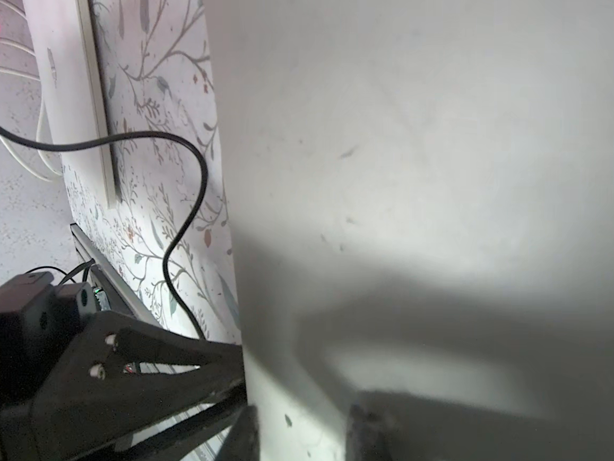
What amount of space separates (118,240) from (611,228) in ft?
1.296

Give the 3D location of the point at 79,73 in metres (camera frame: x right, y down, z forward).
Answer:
(-0.183, -0.118, 0.282)

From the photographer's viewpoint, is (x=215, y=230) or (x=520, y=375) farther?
(x=215, y=230)

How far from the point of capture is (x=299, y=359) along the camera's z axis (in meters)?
0.119

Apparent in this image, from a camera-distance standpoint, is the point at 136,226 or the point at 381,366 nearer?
the point at 381,366

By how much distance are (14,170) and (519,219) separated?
30.28 inches

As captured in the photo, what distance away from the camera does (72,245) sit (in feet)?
2.247

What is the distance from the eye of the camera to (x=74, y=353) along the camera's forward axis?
0.411 ft

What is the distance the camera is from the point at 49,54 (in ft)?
1.222

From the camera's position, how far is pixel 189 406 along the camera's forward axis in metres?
0.131

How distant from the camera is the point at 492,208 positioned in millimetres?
56

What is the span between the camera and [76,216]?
57.0 cm

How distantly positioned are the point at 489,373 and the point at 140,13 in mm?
222

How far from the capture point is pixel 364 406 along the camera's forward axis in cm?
9.8

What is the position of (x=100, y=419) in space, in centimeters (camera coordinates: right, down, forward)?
(-6.6, 5.6, 11.3)

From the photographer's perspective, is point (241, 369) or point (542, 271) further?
point (241, 369)
